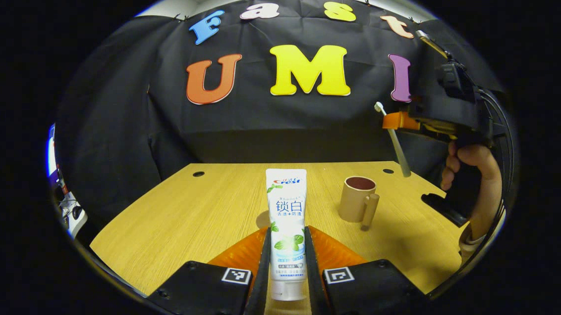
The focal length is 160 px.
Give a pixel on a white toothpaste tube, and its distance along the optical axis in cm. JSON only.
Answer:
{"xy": [287, 206], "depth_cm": 12.3}

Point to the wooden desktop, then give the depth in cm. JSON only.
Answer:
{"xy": [187, 220], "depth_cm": 30.2}

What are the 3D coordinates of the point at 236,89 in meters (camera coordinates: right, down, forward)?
(-0.191, -0.331, 0.599)

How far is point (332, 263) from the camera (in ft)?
0.241

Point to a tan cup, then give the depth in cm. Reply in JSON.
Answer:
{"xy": [357, 198], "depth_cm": 28.4}

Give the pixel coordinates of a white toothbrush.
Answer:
[396, 144]

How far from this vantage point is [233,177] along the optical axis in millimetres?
552

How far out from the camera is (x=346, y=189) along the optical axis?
1.000 feet

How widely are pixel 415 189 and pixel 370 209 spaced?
1.064 ft

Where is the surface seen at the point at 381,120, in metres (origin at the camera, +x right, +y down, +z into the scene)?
(0.461, -0.203, 0.607)

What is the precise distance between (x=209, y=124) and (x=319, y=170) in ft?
1.724

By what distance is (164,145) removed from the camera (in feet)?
2.050

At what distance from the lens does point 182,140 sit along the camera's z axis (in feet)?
2.156

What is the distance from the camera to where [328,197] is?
41.3cm

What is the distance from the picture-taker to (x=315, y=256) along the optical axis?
8.4 cm

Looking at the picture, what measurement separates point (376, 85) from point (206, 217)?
836mm

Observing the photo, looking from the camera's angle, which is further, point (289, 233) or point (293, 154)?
point (293, 154)

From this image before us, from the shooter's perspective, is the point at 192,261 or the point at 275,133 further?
the point at 275,133

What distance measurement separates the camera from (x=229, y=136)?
664mm

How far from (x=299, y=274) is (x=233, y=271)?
6.0cm

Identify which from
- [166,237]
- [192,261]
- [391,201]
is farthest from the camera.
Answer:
[391,201]
